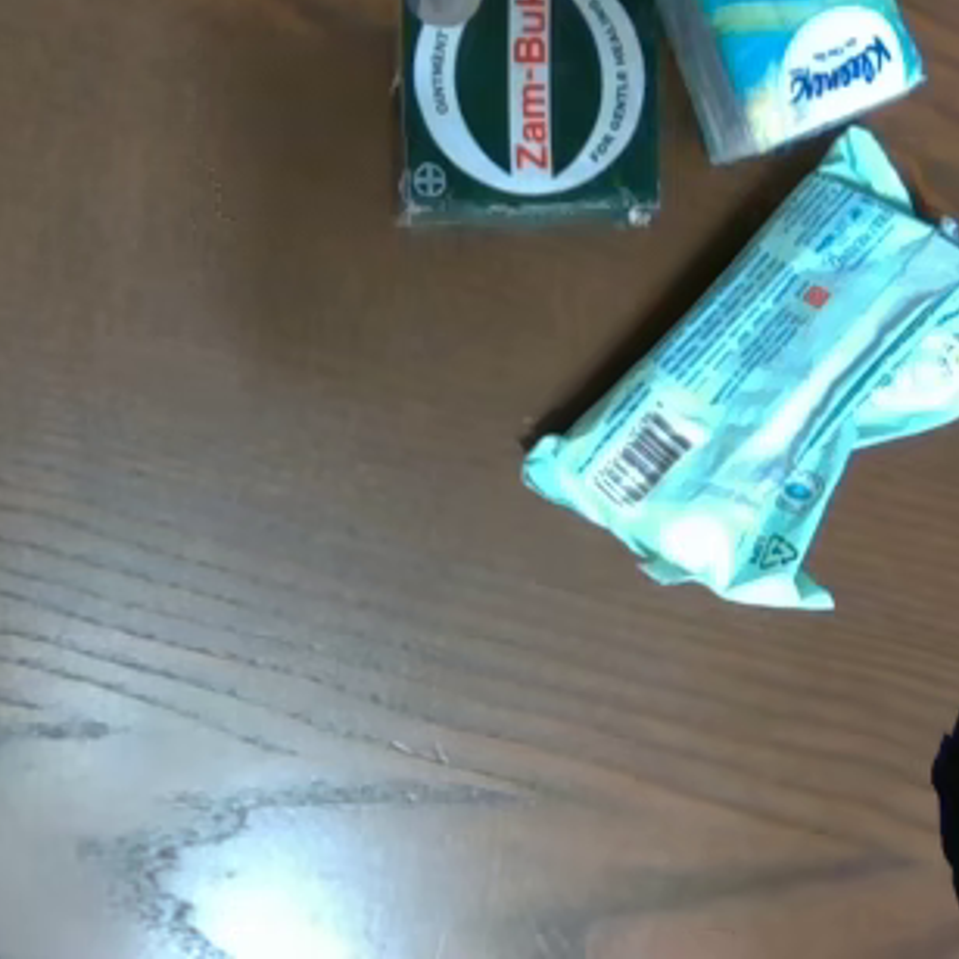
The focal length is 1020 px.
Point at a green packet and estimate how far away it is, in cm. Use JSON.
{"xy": [854, 334], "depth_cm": 24.1}
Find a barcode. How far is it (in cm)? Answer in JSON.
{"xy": [661, 446], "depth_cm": 24.4}
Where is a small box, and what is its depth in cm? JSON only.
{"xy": [530, 23], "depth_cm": 23.7}
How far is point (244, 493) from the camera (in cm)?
25.6
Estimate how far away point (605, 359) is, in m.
0.27
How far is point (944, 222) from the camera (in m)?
0.27
